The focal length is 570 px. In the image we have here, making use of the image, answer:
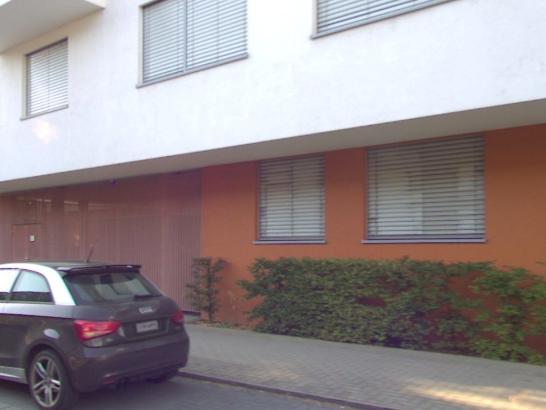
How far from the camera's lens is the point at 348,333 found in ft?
29.2

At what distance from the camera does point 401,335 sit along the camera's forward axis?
27.8 feet

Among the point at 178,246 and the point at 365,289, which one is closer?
the point at 365,289

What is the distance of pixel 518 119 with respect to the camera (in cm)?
817

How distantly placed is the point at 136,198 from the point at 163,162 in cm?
236

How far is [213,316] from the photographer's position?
11169 mm

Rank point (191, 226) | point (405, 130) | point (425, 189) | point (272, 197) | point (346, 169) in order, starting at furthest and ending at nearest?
1. point (191, 226)
2. point (272, 197)
3. point (346, 169)
4. point (425, 189)
5. point (405, 130)

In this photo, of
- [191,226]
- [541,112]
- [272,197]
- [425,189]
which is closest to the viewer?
[541,112]

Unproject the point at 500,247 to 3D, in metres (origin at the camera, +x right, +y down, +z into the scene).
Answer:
(3.22, 0.60, 8.50)

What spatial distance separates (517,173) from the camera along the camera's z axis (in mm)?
8455

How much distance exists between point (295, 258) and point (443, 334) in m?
2.78

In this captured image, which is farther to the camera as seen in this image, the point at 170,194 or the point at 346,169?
the point at 170,194

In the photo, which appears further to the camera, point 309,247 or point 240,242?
point 240,242

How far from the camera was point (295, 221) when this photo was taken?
10.7 meters

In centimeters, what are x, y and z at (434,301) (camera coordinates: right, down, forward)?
(242, 142, 888)

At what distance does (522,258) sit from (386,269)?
1.82 metres

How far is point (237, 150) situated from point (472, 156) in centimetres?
373

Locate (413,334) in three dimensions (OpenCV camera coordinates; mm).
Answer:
(2008, 1824, 8449)

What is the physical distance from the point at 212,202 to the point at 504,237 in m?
5.55

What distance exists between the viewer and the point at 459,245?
8847mm

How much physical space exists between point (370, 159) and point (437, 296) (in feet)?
8.11

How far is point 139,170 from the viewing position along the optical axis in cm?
1220

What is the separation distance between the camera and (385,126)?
27.2 feet
